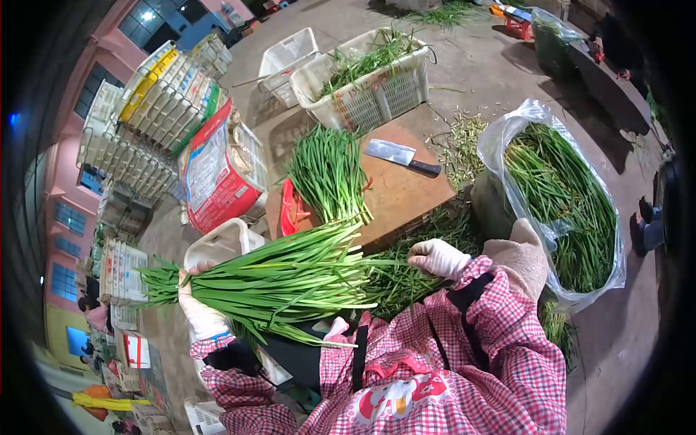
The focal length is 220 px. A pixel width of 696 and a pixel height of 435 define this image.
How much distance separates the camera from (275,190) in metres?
0.90

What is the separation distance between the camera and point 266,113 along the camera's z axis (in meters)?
1.69

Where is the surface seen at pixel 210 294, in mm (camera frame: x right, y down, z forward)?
(-225, 142, 320)

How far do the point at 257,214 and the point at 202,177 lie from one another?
0.37 meters

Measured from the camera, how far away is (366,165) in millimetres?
728

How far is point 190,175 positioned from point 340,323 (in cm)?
107.1

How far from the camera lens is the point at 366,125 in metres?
1.09

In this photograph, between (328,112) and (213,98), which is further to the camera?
(213,98)

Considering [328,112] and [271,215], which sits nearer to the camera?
[271,215]

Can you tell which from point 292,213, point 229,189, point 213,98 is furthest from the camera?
point 213,98

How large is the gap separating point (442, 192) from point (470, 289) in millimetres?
333

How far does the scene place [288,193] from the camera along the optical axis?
797mm

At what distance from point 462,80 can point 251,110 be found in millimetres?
1829

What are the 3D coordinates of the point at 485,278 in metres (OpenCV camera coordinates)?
(0.255, 0.117, 0.322)

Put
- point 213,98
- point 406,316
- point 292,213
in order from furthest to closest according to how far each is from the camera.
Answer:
point 213,98 → point 292,213 → point 406,316

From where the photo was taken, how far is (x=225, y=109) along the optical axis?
1.21 metres

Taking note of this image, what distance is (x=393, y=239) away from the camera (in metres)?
0.82

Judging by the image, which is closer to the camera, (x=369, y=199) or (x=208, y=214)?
(x=369, y=199)

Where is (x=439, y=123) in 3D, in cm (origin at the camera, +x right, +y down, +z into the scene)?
(51.5, -46.4, 101.9)

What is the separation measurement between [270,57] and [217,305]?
198.3 cm

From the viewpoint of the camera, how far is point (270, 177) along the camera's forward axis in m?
1.33

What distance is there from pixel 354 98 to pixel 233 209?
757 millimetres

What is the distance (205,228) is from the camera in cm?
103.2
